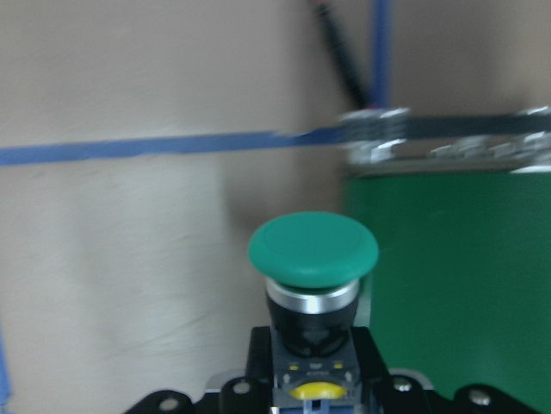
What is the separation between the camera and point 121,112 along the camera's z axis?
8.96 inches

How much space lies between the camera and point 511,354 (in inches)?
7.85

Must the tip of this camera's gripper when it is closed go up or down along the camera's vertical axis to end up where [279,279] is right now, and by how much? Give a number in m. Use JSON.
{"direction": "up", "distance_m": 0.036}

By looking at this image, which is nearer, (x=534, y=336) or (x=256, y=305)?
(x=534, y=336)

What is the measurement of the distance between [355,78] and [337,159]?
0.158 feet

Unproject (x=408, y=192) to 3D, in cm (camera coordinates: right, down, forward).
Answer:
(5.8, -0.7, 17.7)

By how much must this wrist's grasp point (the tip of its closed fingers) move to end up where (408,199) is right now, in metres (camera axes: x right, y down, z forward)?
(0.046, -0.061, 0.017)

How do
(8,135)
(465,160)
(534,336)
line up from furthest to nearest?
(8,135) > (534,336) > (465,160)

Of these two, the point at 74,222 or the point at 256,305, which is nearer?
the point at 74,222

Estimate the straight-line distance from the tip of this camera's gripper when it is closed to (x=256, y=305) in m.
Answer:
0.103

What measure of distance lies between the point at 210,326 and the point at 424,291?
0.139m

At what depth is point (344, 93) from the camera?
237 millimetres

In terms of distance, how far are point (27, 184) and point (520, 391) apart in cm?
29.2

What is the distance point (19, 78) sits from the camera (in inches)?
8.61

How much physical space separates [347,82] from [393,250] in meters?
0.106

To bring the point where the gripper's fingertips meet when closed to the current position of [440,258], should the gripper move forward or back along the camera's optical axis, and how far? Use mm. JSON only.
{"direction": "forward", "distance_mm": 24}

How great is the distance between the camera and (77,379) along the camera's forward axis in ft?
0.844

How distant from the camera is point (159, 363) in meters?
0.261

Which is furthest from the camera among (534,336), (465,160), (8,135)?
(8,135)

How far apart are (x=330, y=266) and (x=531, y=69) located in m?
0.218

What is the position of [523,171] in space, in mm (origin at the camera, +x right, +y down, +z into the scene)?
(111, -17, 180)

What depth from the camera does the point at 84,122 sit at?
0.227 m

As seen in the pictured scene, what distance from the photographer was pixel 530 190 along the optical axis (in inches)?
7.18

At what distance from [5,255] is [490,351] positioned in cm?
27.4

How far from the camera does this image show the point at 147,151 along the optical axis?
0.766 feet

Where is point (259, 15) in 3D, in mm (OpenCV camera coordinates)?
(-10, -109, 225)

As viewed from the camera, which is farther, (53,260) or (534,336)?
(53,260)
